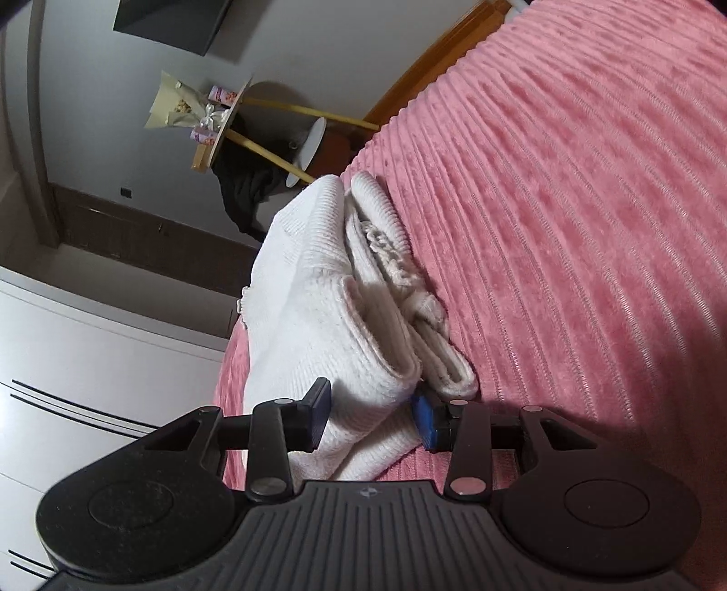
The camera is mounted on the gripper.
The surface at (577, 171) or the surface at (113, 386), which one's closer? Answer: surface at (577, 171)
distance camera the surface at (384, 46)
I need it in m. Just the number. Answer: 1.229
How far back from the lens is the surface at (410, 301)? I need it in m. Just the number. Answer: 0.193
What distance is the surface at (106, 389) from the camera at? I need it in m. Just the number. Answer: 1.110
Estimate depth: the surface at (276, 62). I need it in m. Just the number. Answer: 1.288
